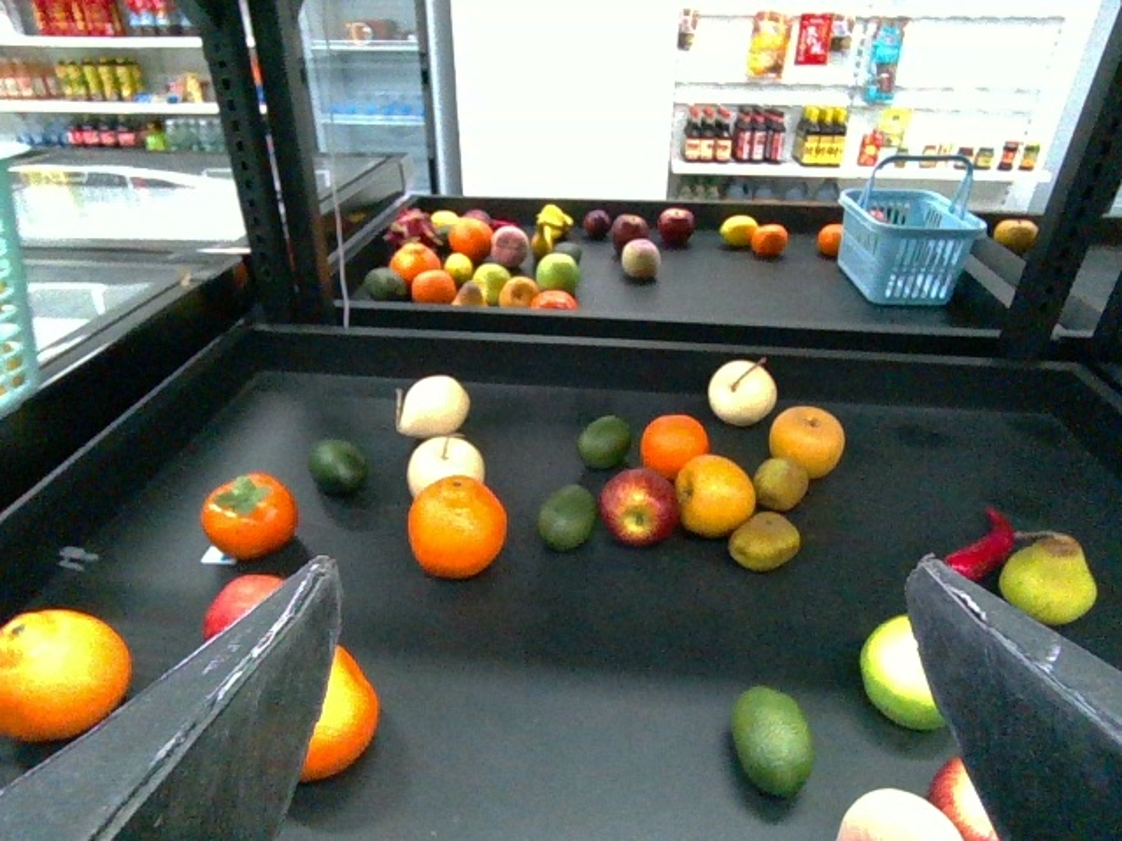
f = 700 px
Measured in 3D, the distance from the lemon seen at (738, 228) to the orange seen at (458, 521) is 137.9 cm.
The width of the orange seen at (458, 521) is 9.4 cm.
Of the orange seen at (458, 521) and the lemon seen at (738, 228), the more distant from the viewpoint is the lemon.
